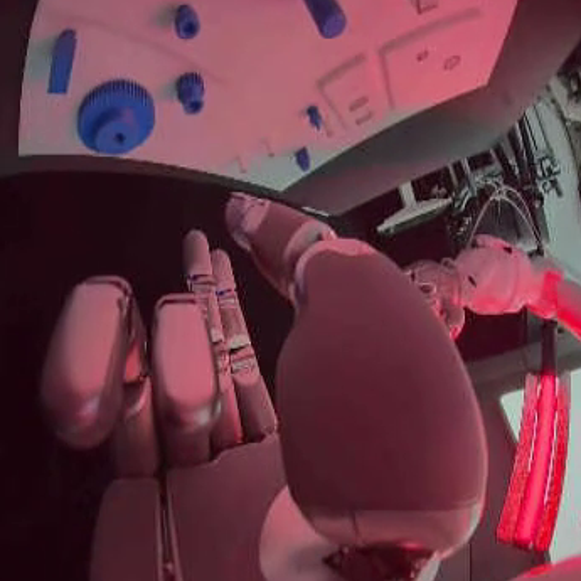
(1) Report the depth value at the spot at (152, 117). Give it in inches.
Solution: 5.4 inches.
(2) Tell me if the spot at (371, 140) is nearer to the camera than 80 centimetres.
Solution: Yes.
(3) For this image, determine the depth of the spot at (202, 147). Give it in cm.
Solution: 21.8 centimetres.
